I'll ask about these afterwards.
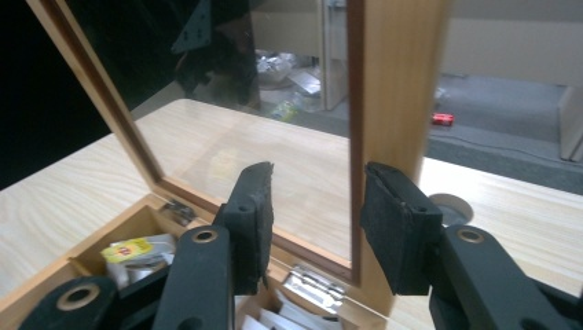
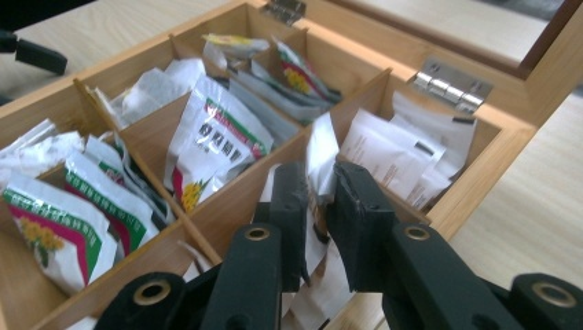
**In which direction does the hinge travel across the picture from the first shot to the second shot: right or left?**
right

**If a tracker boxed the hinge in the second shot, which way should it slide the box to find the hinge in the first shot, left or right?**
left

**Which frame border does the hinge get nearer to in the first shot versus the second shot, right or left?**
left

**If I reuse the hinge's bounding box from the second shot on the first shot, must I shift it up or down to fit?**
down

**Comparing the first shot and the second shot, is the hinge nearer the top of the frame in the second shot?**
yes

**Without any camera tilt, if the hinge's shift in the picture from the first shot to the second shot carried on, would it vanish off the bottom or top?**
top

